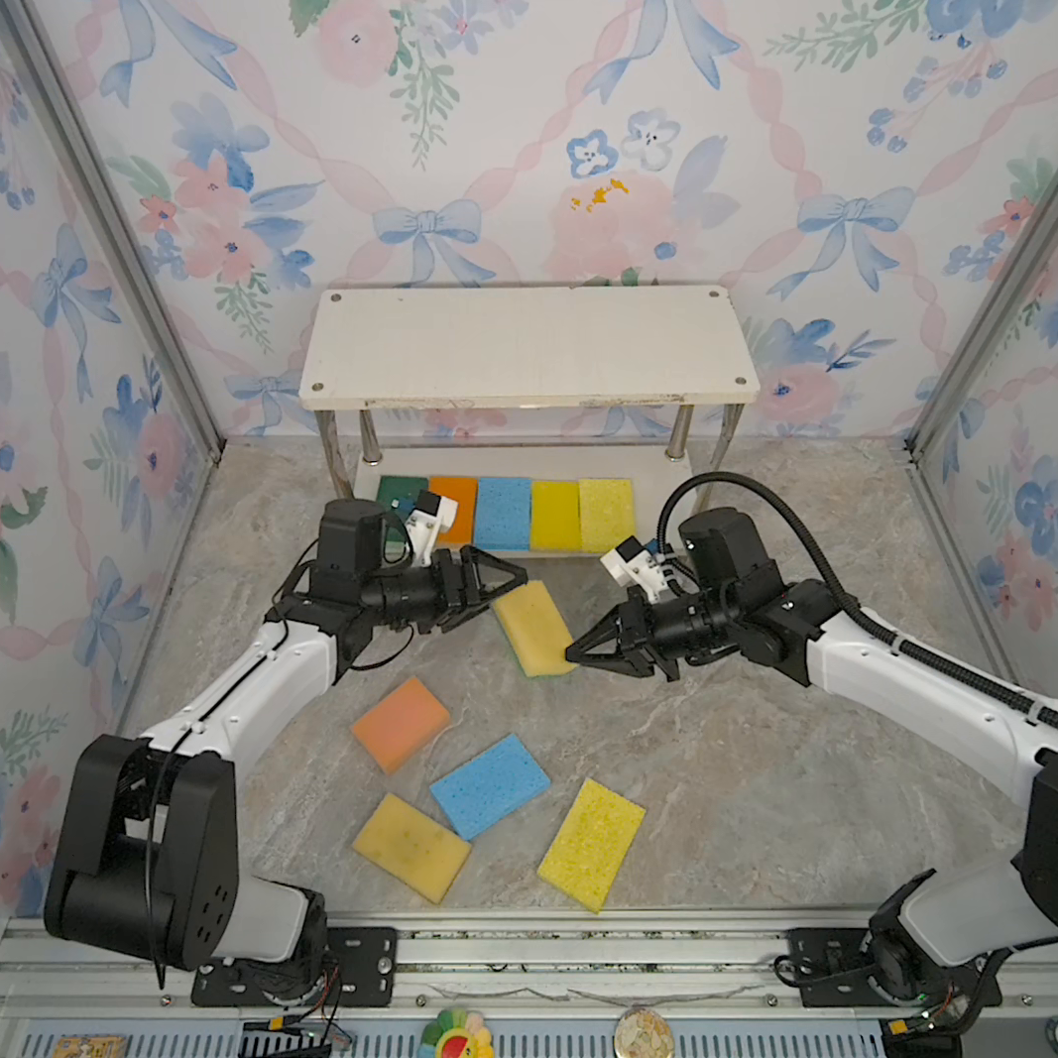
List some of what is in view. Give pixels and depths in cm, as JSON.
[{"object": "peach pink sponge", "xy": [399, 727], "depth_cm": 90.9}, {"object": "yellow sponge", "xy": [587, 857], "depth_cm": 81.4}, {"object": "small yellow patterned card", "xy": [67, 1051], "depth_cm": 70.1}, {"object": "yellow orange sponge", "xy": [417, 851], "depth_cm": 81.3}]
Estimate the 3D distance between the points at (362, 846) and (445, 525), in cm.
37.0
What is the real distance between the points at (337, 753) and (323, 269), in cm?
64.6
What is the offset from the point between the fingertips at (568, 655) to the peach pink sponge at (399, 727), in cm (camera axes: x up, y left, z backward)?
-11.3, 20.0, -13.9
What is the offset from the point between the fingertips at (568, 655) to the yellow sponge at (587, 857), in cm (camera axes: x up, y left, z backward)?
-23.0, -2.3, -4.4
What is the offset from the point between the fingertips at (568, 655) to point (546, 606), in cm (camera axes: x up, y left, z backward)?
4.7, 2.2, -3.6
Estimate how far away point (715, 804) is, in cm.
86.5
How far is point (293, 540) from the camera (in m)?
1.11
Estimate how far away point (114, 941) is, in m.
0.43
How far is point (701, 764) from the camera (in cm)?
89.5
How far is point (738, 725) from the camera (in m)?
0.93
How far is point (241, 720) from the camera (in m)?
0.50
